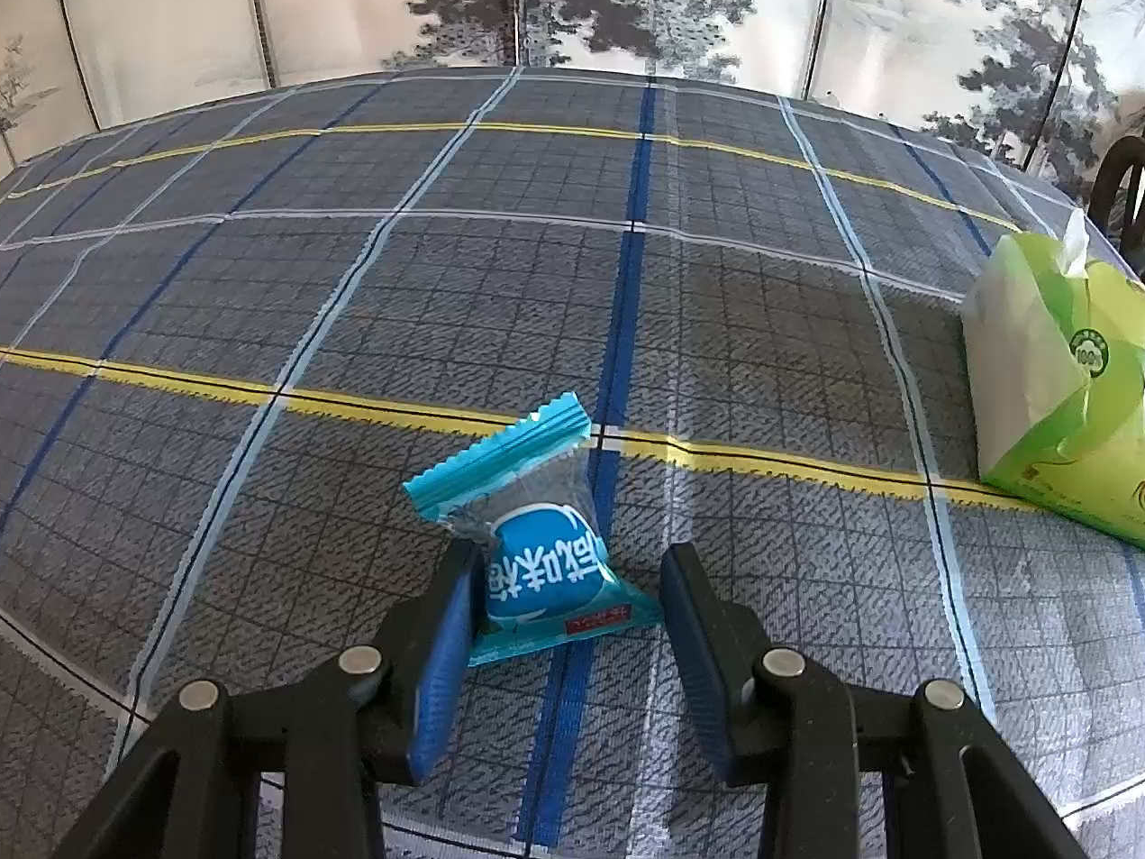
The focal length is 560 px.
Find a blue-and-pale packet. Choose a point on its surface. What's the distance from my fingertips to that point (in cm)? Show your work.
Where the fingertips would meet: at (572, 562), depth ≈ 12.9 cm
Blue-and-pale packet: at (514, 492), depth ≈ 11.4 cm
Ahead = object depth − fingertip depth = 11.4 − 12.9 = -1.5 cm
Right of the fingertips ≈ -1.2 cm
Down from the fingertips ≈ -1.9 cm
Distance = √(ahead² + right² + down²) = √((-1.5)² + (-1.2)² + (-1.9)²) = 2.7 cm
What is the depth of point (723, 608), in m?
0.088
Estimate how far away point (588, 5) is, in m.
0.676
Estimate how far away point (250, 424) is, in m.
0.152
